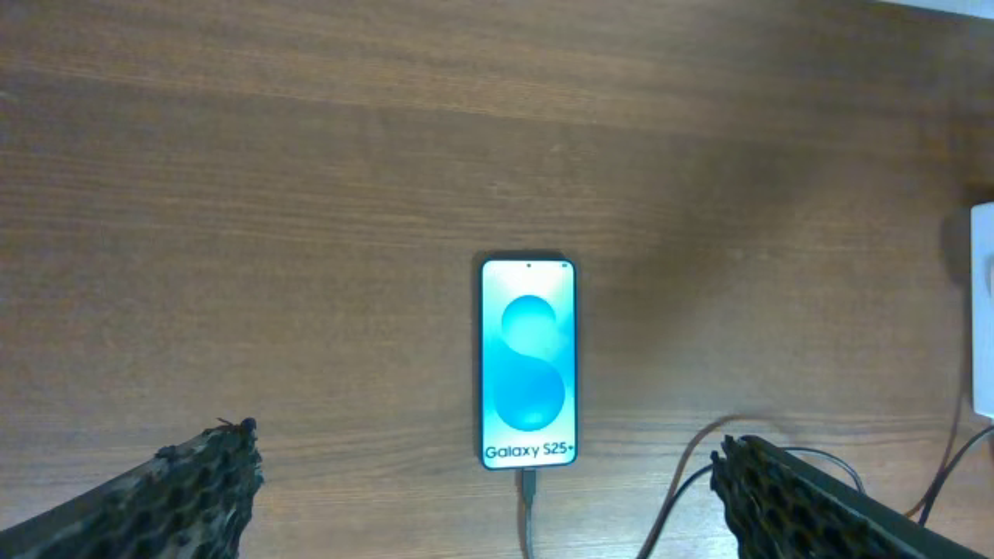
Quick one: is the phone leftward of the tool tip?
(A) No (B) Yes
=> A
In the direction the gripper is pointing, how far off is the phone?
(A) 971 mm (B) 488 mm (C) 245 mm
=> C
